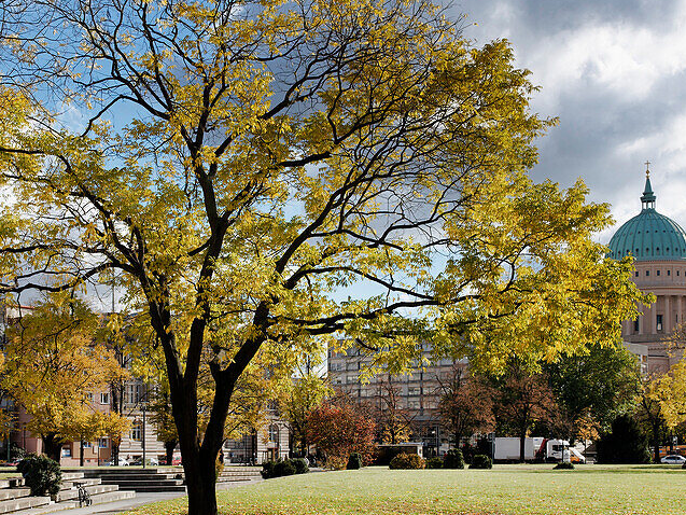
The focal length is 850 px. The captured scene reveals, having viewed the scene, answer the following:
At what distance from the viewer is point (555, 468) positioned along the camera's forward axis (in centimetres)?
5444

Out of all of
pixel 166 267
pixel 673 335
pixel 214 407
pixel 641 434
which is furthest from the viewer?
pixel 641 434

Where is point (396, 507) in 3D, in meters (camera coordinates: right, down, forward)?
(1.32, 6.24, 21.45)

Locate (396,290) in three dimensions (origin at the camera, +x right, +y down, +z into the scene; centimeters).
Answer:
(99, 61, 1609)

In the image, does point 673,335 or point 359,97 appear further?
point 673,335

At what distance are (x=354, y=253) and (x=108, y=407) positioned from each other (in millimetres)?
57839

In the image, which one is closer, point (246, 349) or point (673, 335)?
point (246, 349)

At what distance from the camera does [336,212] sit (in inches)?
700

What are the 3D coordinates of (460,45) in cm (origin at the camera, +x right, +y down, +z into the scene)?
(204, -372, 1533)

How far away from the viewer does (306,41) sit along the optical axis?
15765 millimetres

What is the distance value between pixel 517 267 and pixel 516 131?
242 cm

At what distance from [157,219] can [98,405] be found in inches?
2459

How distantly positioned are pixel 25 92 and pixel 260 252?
5229 mm

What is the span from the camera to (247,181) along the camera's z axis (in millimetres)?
15835

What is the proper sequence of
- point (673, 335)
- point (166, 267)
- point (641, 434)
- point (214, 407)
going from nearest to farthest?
point (166, 267) < point (214, 407) < point (673, 335) < point (641, 434)

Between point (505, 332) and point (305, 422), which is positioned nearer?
point (505, 332)

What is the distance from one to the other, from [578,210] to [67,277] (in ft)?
30.4

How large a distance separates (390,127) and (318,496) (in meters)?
13.4

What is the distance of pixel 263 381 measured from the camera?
138 ft

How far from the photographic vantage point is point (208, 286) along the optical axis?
44.7 feet

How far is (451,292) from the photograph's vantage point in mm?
14865

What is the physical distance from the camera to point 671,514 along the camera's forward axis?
19651mm

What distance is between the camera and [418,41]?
50.0 ft
